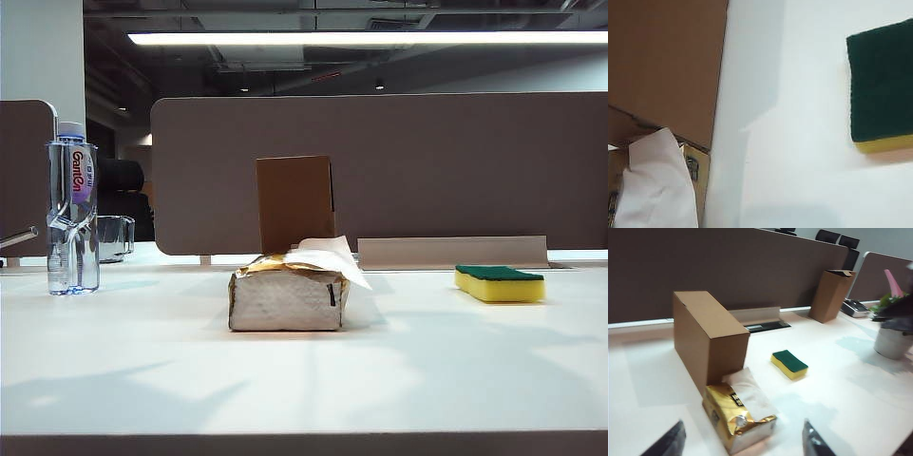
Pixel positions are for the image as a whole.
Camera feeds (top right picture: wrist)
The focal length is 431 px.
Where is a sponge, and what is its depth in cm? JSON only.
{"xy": [893, 80], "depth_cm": 35.3}
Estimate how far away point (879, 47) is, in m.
0.37
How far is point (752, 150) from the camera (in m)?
0.43
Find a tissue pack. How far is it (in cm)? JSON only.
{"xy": [651, 217], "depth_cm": 39.1}
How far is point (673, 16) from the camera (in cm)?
43.6
